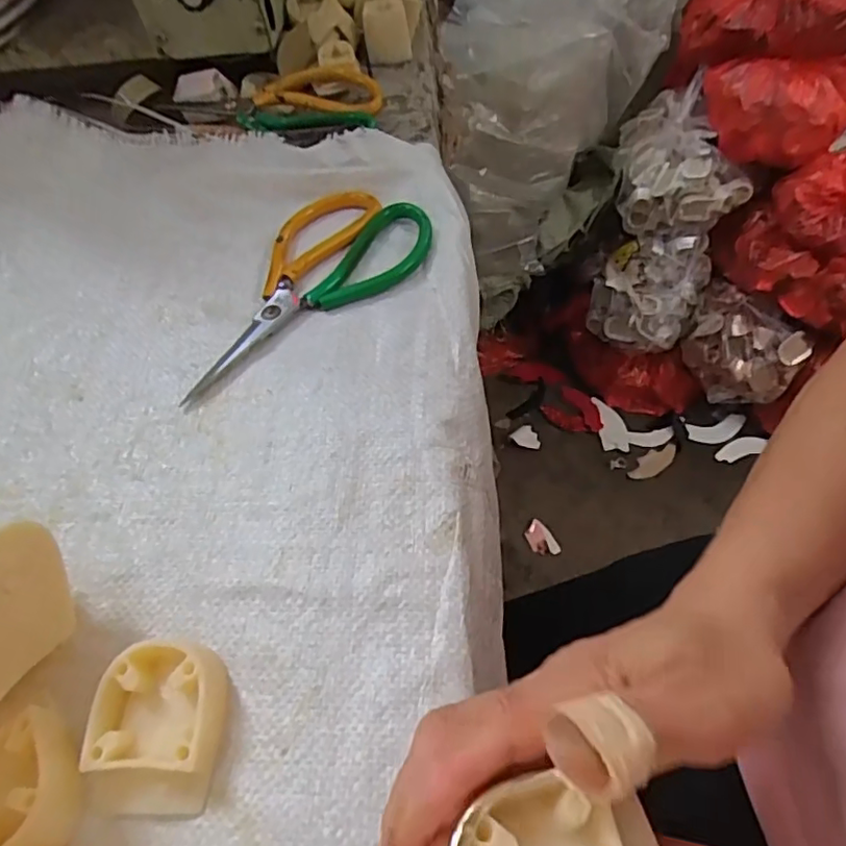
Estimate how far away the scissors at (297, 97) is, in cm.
49.1
